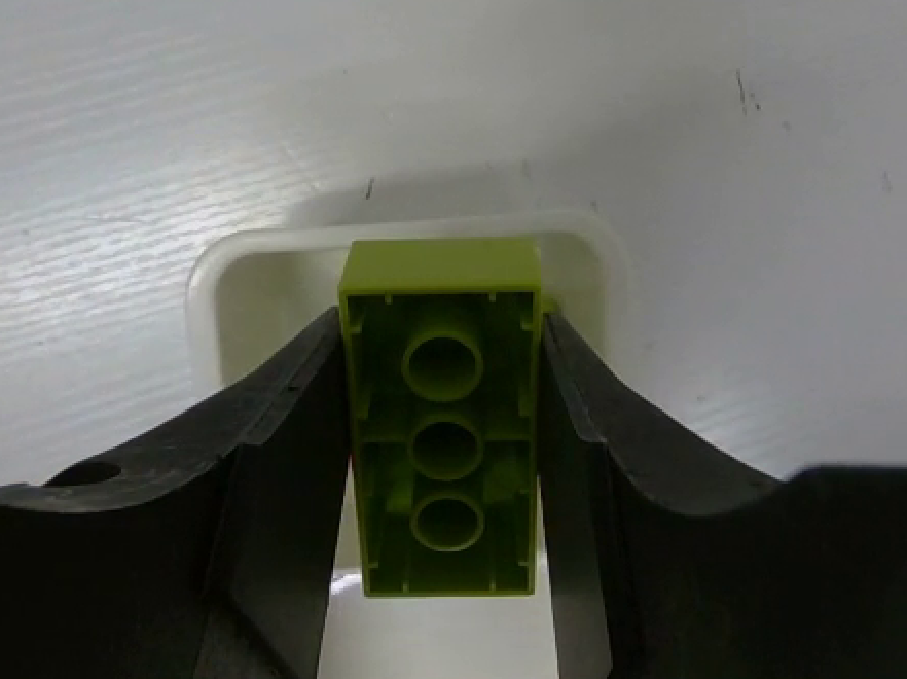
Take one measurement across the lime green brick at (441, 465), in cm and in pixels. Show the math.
Actual span ≈ 6.3 cm
Opposite edges: (441, 241), (441, 593)
Span in the image = 593 − 241 = 352 px
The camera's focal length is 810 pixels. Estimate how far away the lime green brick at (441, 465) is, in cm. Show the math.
Distance = focal length × actual span ÷ span in the image = 810 × 6.3 ÷ 352 = 14.5 cm
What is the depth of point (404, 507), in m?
0.143
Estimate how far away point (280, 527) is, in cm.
9.6
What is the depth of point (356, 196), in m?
0.237
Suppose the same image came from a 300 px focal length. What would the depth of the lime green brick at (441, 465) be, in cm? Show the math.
Distance = focal length × actual span ÷ span in the image = 300 × 6.3 ÷ 352 = 5.4 cm
